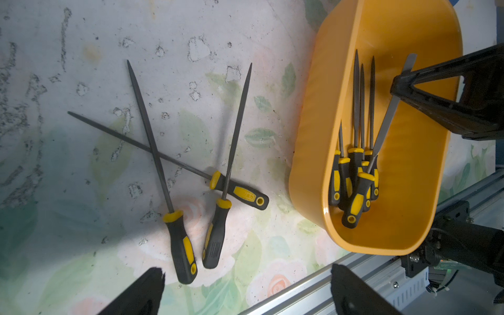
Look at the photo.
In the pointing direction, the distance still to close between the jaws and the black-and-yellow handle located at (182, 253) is 36 millimeters.
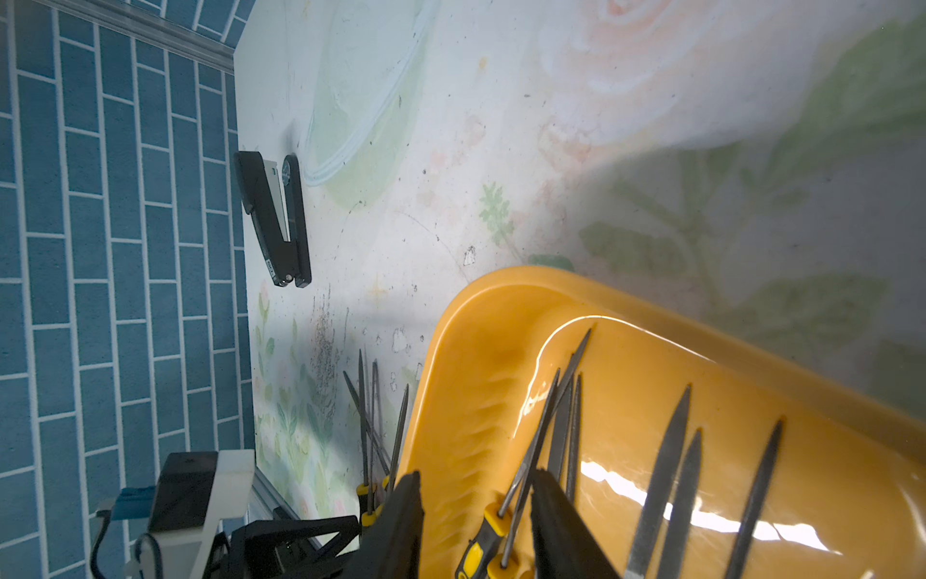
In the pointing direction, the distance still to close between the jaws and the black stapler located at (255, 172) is 327 millimeters.
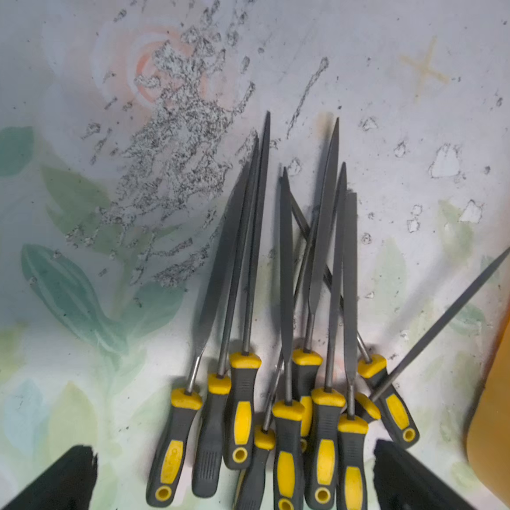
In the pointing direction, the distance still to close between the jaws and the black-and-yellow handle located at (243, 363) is 56 millimeters.
